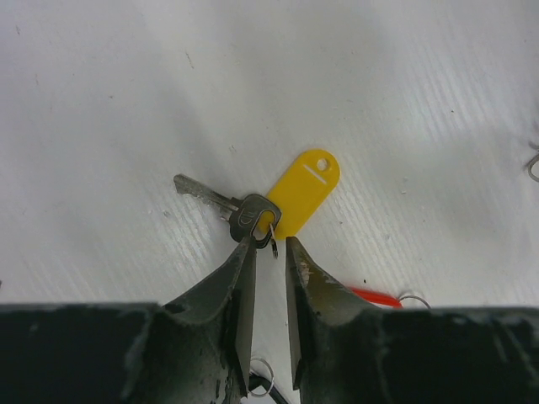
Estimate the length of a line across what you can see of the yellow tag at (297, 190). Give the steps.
Actual size: about 2.3 cm
Edges: (281, 177), (317, 207)
Size in pixels = sqrt((317 - 281)^2 + (207 - 177)^2) = 47 px
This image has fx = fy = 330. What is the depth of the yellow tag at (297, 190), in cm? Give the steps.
Distance from the camera = focal length * actual size / size in pixels = 330 * 2.3 / 47 = 16.1 cm
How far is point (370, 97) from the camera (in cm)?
15.4
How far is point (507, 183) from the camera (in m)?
0.164
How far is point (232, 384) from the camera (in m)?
0.071
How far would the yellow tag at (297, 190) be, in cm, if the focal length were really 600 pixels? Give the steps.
Distance from the camera = focal length * actual size / size in pixels = 600 * 2.3 / 47 = 29.4 cm
